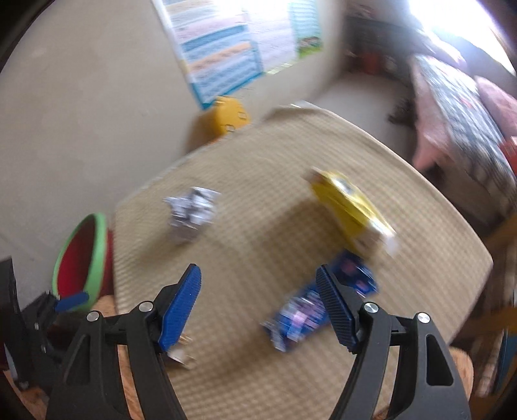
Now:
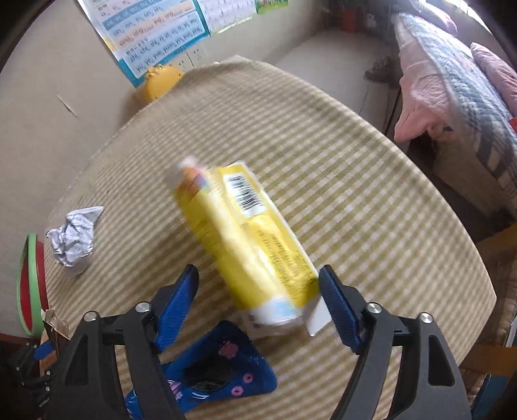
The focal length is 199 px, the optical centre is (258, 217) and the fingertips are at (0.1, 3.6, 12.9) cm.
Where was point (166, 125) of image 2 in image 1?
[270, 145]
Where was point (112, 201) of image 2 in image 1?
[227, 188]
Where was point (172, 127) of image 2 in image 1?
[276, 147]
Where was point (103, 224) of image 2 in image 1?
[217, 203]
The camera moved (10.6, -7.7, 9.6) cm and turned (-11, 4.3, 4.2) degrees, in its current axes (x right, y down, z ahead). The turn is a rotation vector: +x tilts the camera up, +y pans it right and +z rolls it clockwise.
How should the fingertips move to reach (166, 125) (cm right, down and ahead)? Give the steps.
Same point in image 1: (270, 145)
Lens distortion: too large to triangulate
Estimated depth ≈ 22.4 cm
Right of the camera ≈ -12.4 cm
Down from the camera ≈ -12.4 cm
Offset = (right, down, depth) - fingertips = (-12.4, -12.4, 22.4) - (0.1, 3.6, 12.9) = (-12.5, -16.0, 9.5) cm
If I closed now, would that point be between the fingertips? no
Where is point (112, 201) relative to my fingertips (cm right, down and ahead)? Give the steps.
Same point in image 1: (227, 188)
Lens distortion: too large to triangulate
Estimated depth ≈ 19.7 cm
Right of the camera ≈ -18.0 cm
Down from the camera ≈ -2.0 cm
Offset = (right, down, depth) - fingertips = (-18.0, -2.0, 19.7) - (0.1, 3.6, 12.9) = (-18.1, -5.6, 6.8) cm
If I closed now, would that point be between the fingertips? no
